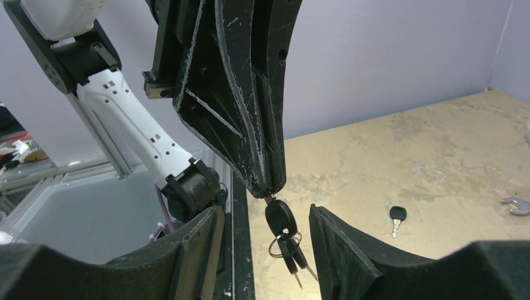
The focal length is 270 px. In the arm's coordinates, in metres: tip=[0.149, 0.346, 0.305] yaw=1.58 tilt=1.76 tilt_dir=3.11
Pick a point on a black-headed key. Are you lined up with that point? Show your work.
Black-headed key: pixel (280, 215)
Going straight down, the gripper lands at: (273, 223)
Offset right in the image ≈ 0.005 m
Offset up in the image ≈ 0.002 m
Image right, in the arm's axes = (cos(yaw), sin(yaw)) = (cos(1.58), sin(1.58)) = (-0.009, 1.000)
Image up, in the arm's axes = (-sin(yaw), cos(yaw)) = (-1.000, -0.009)
Move = offset right × image right + offset up × image up = 0.005 × (-0.009, 1.000) + 0.002 × (-1.000, -0.009) = (-0.002, 0.005) m
Target = tip + move = (0.149, 0.346) + (-0.002, 0.005) = (0.147, 0.351) m
Length of the move = √((-0.002)² + 0.005²) = 0.005 m
Lined up (within 0.02 m)? 0.005 < 0.02, so yes
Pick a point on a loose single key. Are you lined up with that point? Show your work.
Loose single key: pixel (396, 215)
Going straight down, the gripper lands at: (273, 223)
Offset right in the image ≈ 0.165 m
Offset up in the image ≈ 0.208 m
Image right, in the arm's axes = (cos(yaw), sin(yaw)) = (cos(1.58), sin(1.58)) = (-0.009, 1.000)
Image up, in the arm's axes = (-sin(yaw), cos(yaw)) = (-1.000, -0.009)
Move = offset right × image right + offset up × image up = 0.165 × (-0.009, 1.000) + 0.208 × (-1.000, -0.009) = (-0.209, 0.163) m
Target = tip + move = (0.149, 0.346) + (-0.209, 0.163) = (-0.060, 0.509) m
Length of the move = √((-0.209)² + 0.163²) = 0.265 m
Lined up (within 0.02 m)? 0.265 ≥ 0.02, so no
